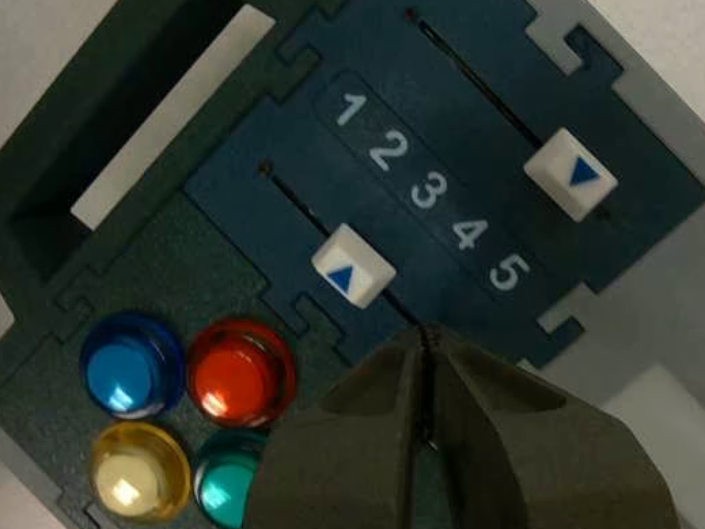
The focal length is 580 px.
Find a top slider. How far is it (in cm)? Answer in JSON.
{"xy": [569, 174], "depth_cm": 13.2}
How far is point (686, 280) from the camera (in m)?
0.147
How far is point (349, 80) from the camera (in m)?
0.150
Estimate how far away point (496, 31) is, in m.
0.143
